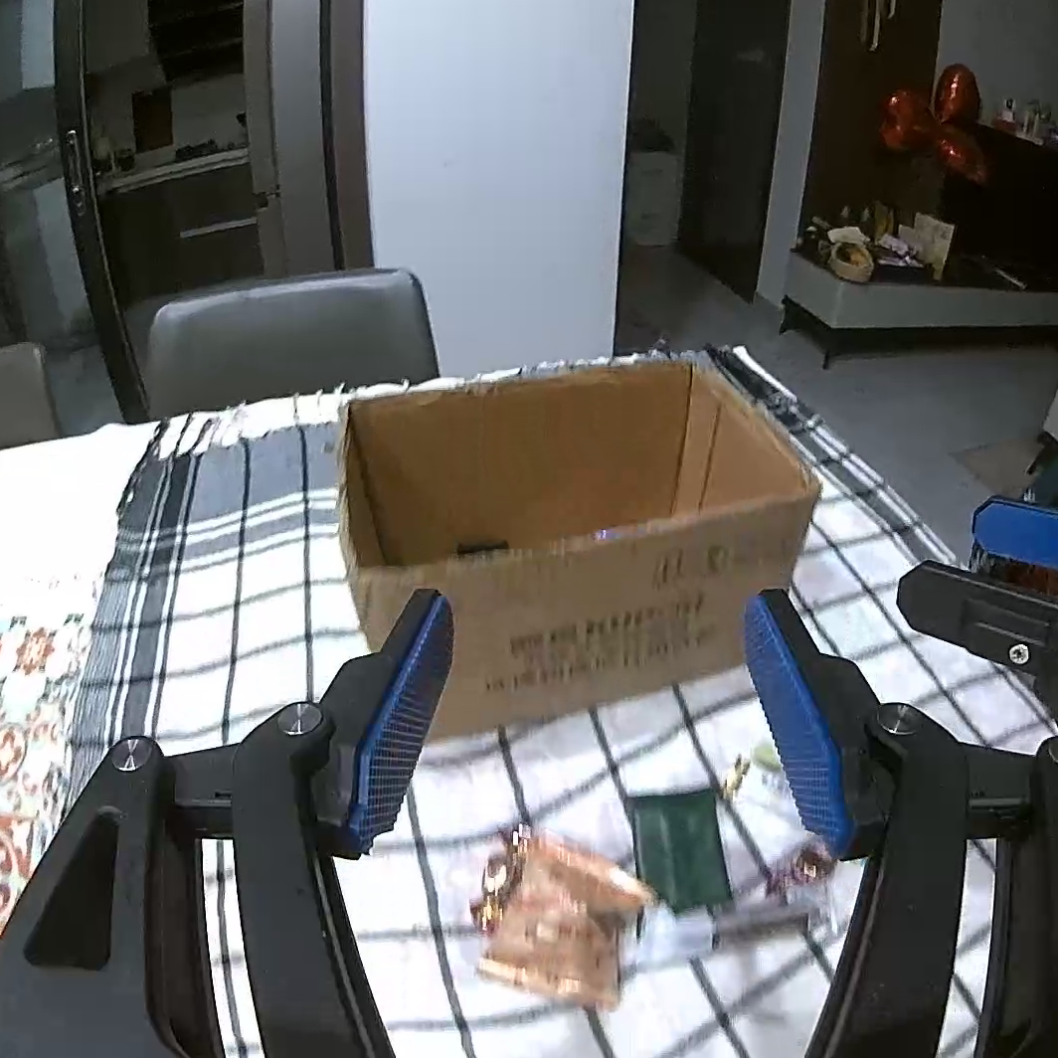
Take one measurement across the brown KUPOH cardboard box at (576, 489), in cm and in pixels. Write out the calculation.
True span ≈ 19.9 cm
Edge pixels: (558, 372), (609, 701)
Span in the image = sqrt((609 - 558)^2 + (701 - 372)^2) = 333 px
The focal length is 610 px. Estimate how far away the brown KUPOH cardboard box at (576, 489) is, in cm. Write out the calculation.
Depth = focal length * true span / span in the image = 610 * 19.9 / 333 = 36.5 cm
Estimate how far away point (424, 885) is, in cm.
24.4
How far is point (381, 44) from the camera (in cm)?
100.9
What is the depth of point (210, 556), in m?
0.42
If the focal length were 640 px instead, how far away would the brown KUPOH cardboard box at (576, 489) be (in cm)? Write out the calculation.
Depth = focal length * true span / span in the image = 640 * 19.9 / 333 = 38.2 cm
